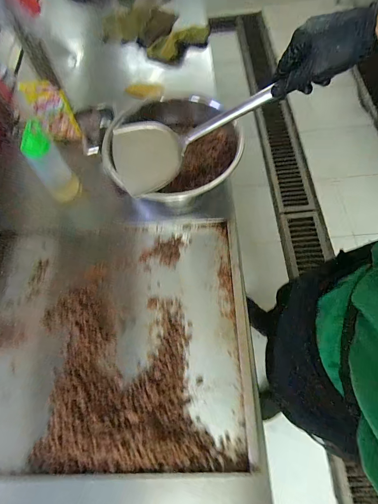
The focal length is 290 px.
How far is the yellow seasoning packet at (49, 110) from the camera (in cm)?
84.1
